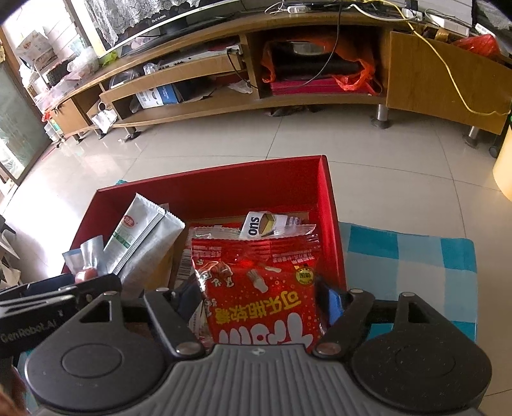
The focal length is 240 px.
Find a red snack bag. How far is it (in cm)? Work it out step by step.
Pixel: (256, 285)
Endpoints: (203, 295), (314, 292)
Apparent size = √((314 − 203)² + (295 − 292)²) = 111 px
Physical size ≈ 5.8 cm
Distance = focal length × physical size / apparent size = 240 × 5.8 / 111 = 12.5 cm
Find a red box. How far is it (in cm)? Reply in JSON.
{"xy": [294, 184], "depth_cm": 23.5}
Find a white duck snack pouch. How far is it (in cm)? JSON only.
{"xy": [146, 231], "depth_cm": 20.2}
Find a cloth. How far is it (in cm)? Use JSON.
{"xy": [384, 263], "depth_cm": 20.7}
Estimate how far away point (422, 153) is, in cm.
59.8
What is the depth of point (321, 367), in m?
0.049
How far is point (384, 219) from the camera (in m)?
0.520
